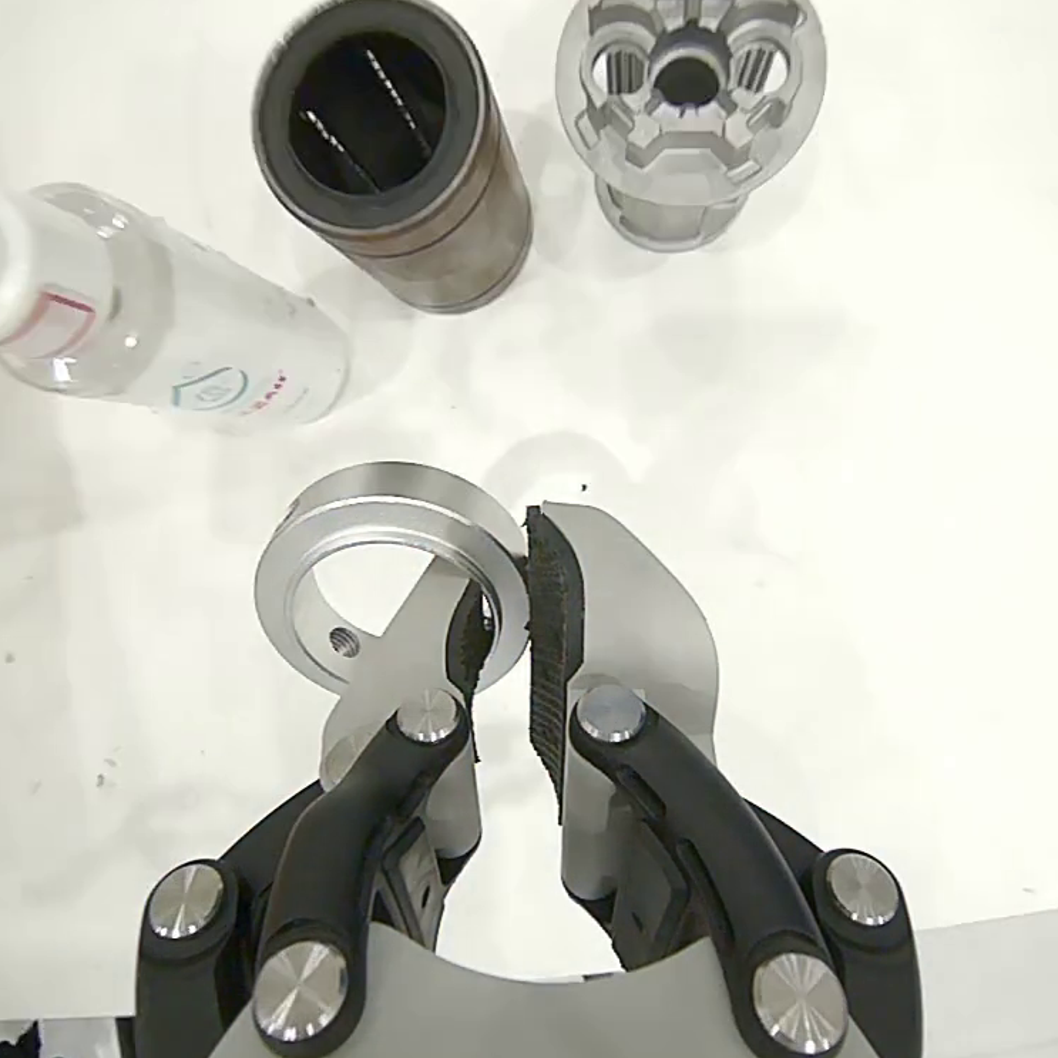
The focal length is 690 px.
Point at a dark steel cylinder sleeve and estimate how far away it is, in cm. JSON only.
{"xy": [413, 185], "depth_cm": 13.6}
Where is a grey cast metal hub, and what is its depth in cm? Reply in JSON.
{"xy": [685, 103], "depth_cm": 14.7}
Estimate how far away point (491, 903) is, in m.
0.222
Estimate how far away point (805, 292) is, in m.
0.199
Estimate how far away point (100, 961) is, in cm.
23.7
